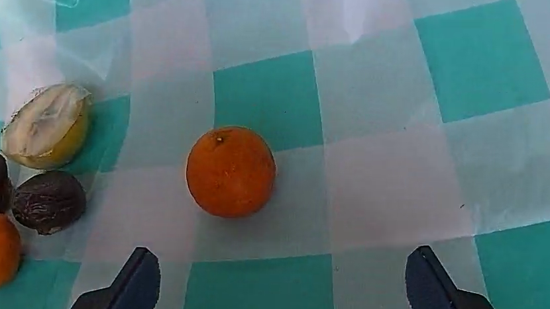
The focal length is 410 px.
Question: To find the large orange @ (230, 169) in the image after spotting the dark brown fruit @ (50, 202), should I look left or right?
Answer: right

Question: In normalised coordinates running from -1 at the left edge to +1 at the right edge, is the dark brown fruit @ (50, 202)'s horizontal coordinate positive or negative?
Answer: negative

